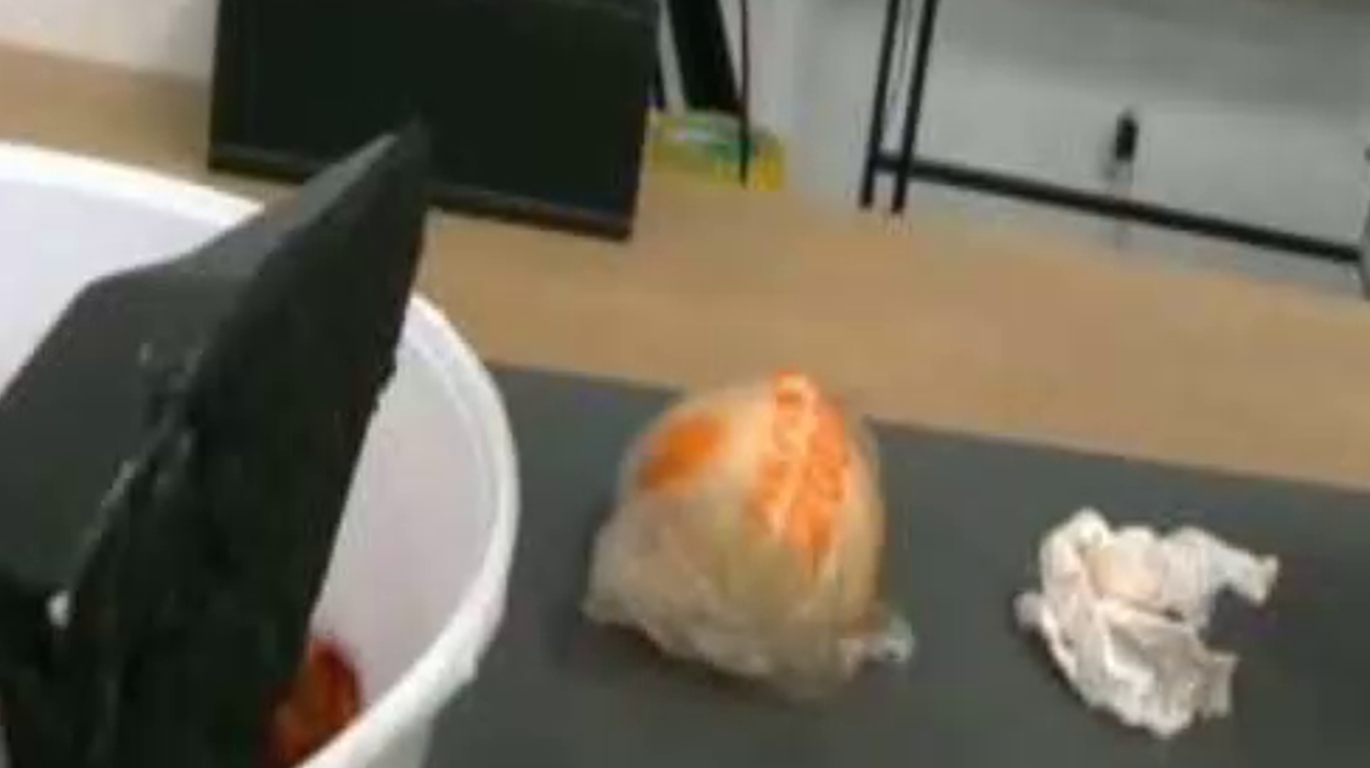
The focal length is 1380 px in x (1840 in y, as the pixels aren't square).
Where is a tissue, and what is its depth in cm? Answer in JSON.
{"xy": [1137, 611], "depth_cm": 43.4}
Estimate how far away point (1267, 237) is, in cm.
349.6
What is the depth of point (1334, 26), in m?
3.43
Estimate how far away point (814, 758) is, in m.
0.37
